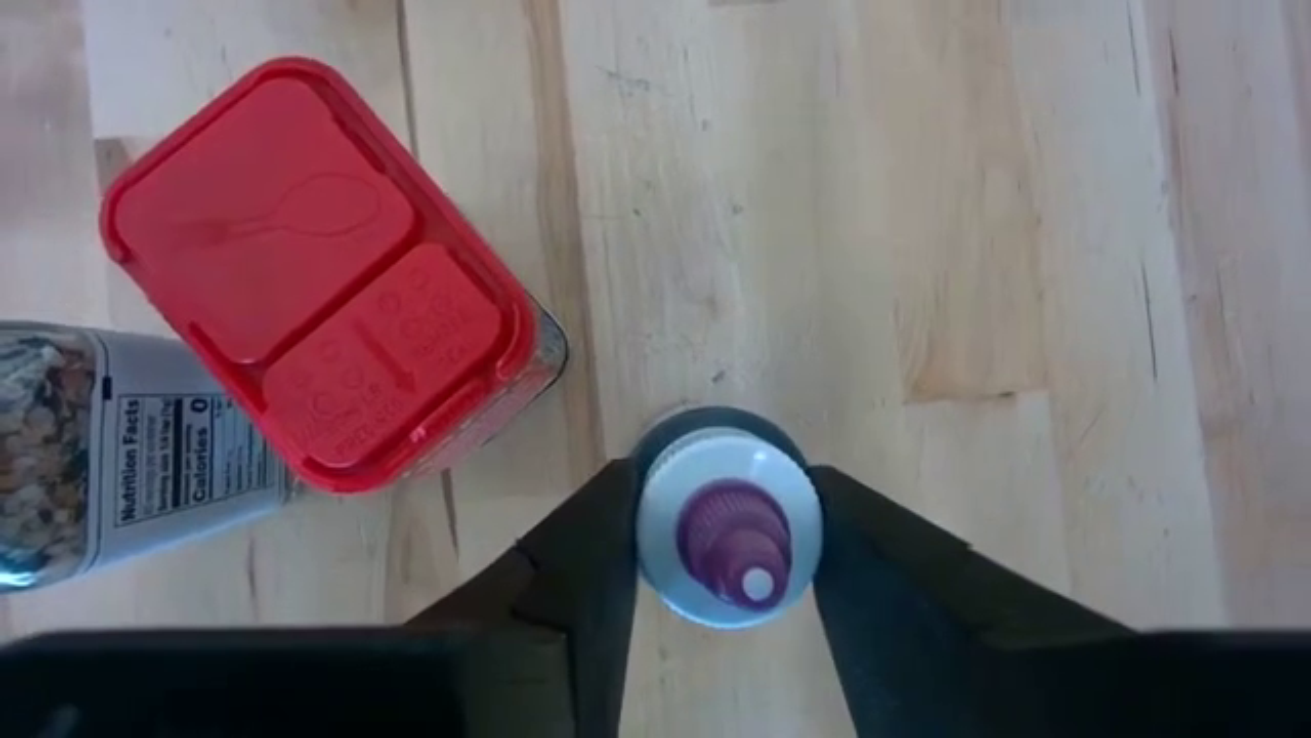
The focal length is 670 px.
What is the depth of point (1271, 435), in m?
0.20
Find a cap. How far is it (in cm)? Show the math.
Position in the image: (312, 265)
Opposite edges: (187, 121), (453, 429)
Apparent span = √((453 - 187)² + (429 - 121)²) = 407 px
Real span ≈ 6.5 cm
Depth = focal length · real span / apparent span = 670 · 6.5 / 407 = 10.7 cm
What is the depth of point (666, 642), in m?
0.19
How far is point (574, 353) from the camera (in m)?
0.19
